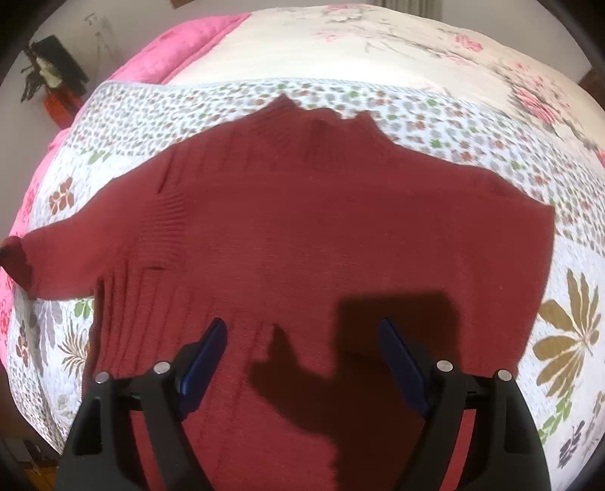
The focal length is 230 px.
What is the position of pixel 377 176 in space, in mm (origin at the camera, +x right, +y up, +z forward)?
(67, 71, 191)

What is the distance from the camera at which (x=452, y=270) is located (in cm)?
15.5

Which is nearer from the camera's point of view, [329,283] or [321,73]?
[329,283]

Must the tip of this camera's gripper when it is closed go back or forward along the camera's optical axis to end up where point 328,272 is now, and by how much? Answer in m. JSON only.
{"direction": "forward", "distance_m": 0.045}

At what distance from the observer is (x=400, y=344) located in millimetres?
86

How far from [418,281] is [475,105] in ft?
0.822

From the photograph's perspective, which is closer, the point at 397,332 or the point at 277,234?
the point at 397,332

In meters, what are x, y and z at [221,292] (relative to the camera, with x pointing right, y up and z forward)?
(-0.067, -0.030, 0.181)

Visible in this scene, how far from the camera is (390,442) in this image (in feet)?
0.415

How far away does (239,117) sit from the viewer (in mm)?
236

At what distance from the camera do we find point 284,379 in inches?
6.13

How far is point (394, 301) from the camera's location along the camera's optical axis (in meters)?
0.160

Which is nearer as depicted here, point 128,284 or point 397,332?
point 397,332

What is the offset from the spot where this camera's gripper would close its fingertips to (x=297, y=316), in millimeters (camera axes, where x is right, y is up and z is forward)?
(-5, -9, 39)

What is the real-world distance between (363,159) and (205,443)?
0.299 meters

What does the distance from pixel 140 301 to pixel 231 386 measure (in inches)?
4.93

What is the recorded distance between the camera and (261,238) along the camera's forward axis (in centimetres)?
18.9

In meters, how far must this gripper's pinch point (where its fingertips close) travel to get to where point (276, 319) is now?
0.047

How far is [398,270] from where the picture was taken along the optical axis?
166 millimetres

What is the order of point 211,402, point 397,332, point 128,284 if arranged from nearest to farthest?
1. point 397,332
2. point 211,402
3. point 128,284

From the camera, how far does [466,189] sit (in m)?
0.166

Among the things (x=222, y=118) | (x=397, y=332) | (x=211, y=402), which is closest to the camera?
(x=397, y=332)

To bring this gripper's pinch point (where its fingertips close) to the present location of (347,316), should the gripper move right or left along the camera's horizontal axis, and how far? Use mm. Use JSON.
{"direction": "right", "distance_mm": 32}

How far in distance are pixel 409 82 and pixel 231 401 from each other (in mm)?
410

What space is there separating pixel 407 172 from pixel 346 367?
17.2 centimetres

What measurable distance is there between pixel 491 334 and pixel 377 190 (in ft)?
0.516

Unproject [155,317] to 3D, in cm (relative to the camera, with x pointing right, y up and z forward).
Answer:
(-14.0, -5.9, 18.3)
